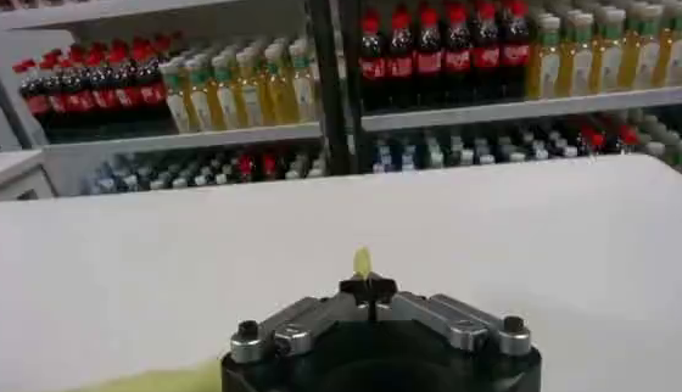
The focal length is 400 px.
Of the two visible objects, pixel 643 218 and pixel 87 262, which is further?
pixel 87 262

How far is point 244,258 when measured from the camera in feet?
1.472

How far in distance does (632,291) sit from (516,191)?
19.1 cm

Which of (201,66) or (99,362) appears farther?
(201,66)

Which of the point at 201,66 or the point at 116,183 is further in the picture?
the point at 116,183

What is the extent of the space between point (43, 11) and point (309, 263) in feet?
3.640

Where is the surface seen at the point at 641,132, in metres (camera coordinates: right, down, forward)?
(0.891, -0.190, 1.150)

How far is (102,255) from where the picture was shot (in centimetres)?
49.8

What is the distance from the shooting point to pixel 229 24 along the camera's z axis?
4.217 ft

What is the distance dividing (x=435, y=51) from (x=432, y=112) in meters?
0.147

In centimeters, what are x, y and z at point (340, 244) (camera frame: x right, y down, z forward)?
(0.0, 5.4, 45.0)

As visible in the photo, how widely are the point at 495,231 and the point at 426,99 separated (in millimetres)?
682

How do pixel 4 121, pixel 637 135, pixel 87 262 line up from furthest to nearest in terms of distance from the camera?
pixel 4 121
pixel 637 135
pixel 87 262

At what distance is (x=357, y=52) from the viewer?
1.016 metres

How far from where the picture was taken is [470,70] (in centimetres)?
99.6

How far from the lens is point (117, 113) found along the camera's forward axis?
116.2 cm

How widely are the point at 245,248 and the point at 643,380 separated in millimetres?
380

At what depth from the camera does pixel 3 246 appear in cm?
54.8

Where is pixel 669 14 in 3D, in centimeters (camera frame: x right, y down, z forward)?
(75.3, -41.7, 88.9)

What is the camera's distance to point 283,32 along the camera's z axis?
4.176 ft

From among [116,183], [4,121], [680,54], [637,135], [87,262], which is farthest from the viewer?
[4,121]

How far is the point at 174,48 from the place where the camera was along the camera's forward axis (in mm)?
1220

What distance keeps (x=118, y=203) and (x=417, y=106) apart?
2.378 feet
